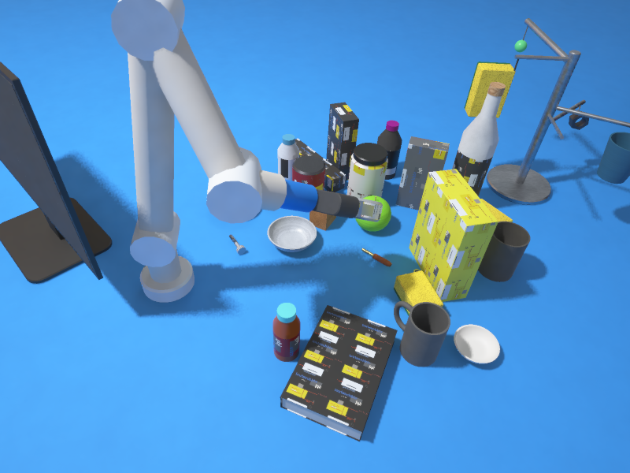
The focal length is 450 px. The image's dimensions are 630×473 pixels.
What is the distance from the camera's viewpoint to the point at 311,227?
981 millimetres

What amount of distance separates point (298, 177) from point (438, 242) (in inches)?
13.31

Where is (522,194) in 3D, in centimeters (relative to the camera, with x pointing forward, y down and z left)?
(111.6, -10.4, -51.3)

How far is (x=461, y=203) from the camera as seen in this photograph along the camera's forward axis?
2.551ft

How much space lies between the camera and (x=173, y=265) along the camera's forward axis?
821 mm

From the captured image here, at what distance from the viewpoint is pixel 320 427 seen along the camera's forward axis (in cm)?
68.8

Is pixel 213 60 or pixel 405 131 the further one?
pixel 213 60

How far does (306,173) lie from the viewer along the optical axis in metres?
0.980

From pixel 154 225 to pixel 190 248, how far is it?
0.715 ft

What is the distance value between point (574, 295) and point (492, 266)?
6.85 inches

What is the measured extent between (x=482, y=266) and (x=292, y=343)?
439mm

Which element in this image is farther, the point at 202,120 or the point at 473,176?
the point at 473,176

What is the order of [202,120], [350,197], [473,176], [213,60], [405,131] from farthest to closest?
[213,60] > [405,131] > [473,176] > [350,197] > [202,120]

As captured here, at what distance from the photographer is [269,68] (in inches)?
63.89

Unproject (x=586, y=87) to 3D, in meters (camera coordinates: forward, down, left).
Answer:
(1.614, -0.531, -0.970)

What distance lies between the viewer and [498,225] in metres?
0.907

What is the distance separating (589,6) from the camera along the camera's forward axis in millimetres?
2334

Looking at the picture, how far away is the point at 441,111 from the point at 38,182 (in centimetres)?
115.2

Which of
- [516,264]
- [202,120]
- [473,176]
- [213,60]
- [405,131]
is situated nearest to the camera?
[202,120]

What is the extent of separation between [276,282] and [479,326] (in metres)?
0.388

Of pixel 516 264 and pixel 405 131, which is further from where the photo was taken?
pixel 405 131

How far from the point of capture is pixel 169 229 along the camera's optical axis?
2.511ft

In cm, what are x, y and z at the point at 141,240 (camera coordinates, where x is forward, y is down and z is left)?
(74.1, 0.6, 28.5)
